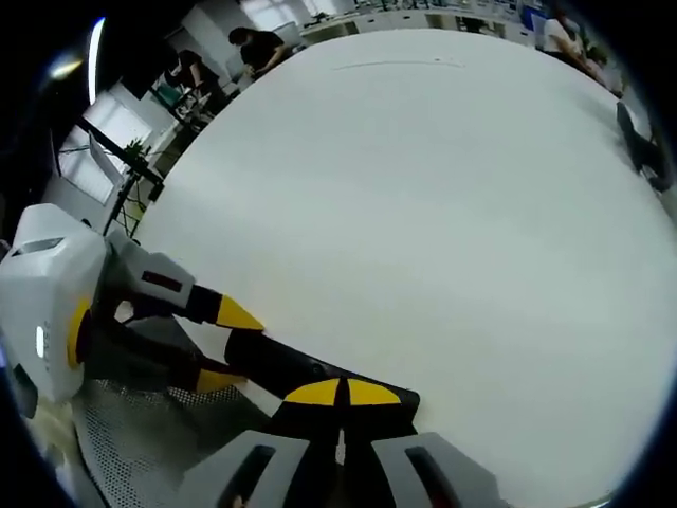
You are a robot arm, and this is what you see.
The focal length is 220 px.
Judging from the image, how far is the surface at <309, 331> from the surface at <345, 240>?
7.4 cm
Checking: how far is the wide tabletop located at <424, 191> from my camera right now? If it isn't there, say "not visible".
16.4 cm
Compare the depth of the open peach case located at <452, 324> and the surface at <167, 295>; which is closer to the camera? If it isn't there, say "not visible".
not visible
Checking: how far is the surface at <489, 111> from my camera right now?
17.0 cm
